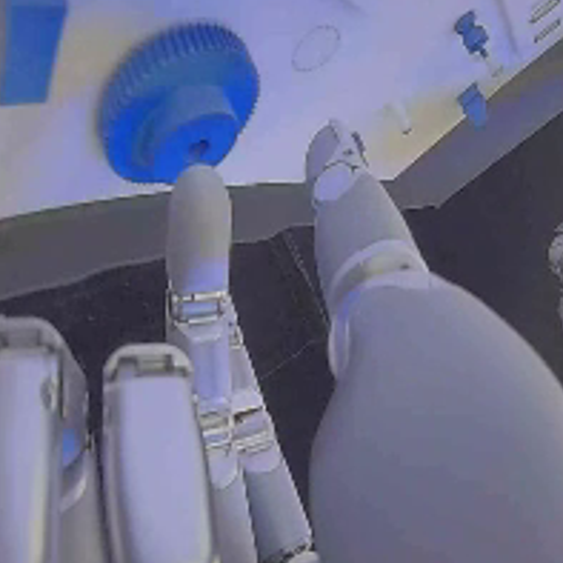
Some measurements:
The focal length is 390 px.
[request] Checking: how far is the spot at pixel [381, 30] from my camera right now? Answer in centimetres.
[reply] ~16.7 cm.
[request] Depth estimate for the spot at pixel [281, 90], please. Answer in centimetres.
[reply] ~17.3 cm.
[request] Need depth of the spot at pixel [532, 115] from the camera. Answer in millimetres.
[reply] ~484 mm.
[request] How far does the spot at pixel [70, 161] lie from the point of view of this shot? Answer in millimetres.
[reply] ~136 mm.
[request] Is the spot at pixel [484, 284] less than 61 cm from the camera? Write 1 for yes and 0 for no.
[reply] 0
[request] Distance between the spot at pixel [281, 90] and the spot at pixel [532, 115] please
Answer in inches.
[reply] ~19.8 in.
